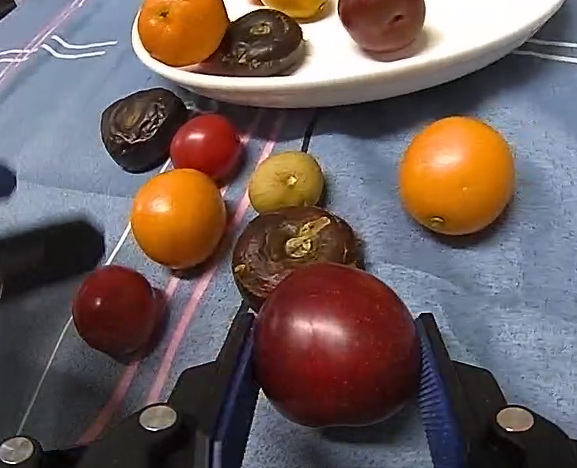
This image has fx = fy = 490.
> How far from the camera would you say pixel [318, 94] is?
18.3 centimetres.
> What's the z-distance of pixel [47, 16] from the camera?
45.5 centimetres.
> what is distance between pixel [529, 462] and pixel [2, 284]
11.9 centimetres.
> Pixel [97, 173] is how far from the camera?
24.0 centimetres.
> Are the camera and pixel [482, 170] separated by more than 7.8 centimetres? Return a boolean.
True
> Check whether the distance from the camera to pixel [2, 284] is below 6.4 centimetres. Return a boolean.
False
